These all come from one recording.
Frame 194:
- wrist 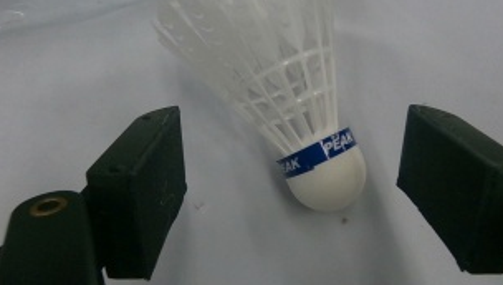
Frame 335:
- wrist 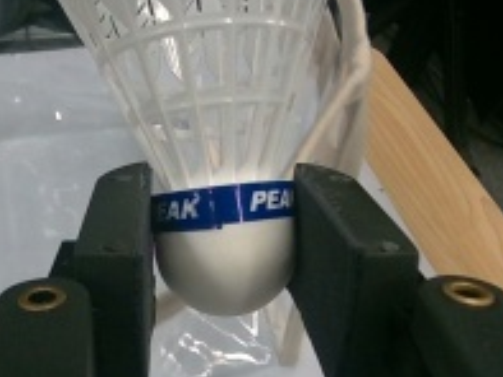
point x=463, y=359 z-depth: 64 mm
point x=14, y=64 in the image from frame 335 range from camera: 429 mm
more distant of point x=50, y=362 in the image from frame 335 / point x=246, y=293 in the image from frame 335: point x=246, y=293 in the image from frame 335
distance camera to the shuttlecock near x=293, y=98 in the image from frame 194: 104 mm
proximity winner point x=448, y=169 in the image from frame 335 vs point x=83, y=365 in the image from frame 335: point x=83, y=365 in the image from frame 335
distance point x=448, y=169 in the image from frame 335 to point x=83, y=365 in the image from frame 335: 465 mm
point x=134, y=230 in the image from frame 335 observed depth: 82 mm
